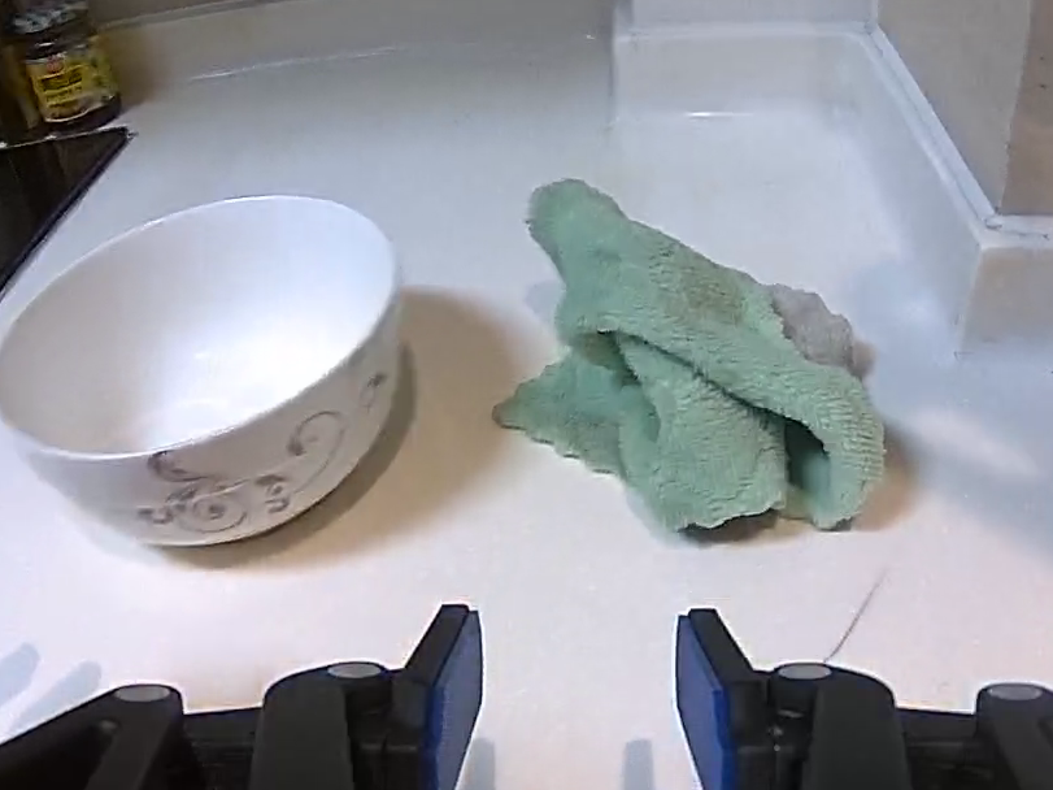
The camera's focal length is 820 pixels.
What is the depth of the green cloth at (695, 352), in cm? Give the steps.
True size ~ 7.9 cm
Endpoints: (623, 478), (742, 274)
Size in the image = sqrt((742 - 623)**2 + (478 - 274)**2) = 236 px
Depth = focal length * true size / size in the image = 820 * 7.9 / 236 = 27.4 cm
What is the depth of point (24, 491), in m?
0.305
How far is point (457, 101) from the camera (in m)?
0.559
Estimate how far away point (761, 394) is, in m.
0.243
